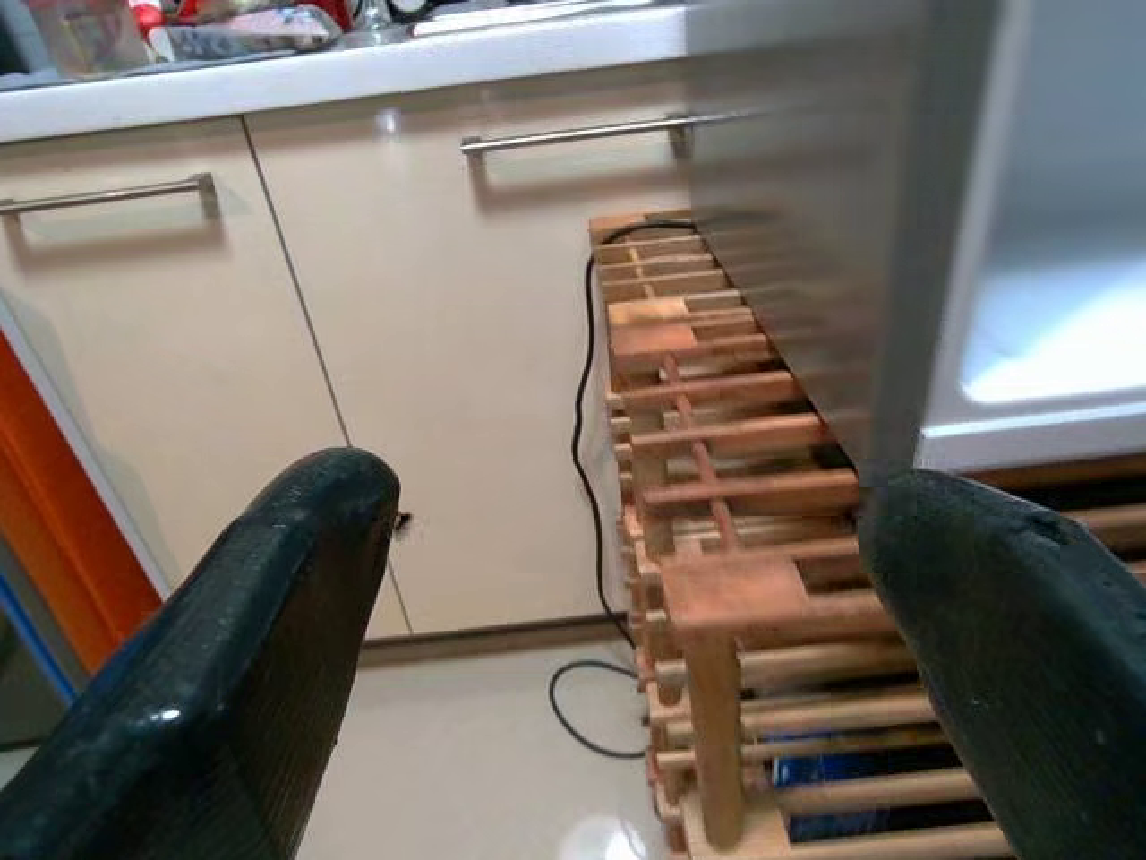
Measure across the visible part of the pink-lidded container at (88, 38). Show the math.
True span ≈ 7.9 cm
Edges: (43, 38), (140, 38)
Span in pixels = 140 - 43 = 97 px
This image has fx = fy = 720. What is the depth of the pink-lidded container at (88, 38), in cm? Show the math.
Distance = focal length · true span / span in pixels = 720 · 7.9 / 97 = 58.6 cm
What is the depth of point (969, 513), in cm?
8.0
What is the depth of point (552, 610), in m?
0.954
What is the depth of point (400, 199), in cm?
66.4
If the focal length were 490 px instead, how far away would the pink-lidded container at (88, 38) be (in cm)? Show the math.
Distance = focal length · true span / span in pixels = 490 · 7.9 / 97 = 39.9 cm
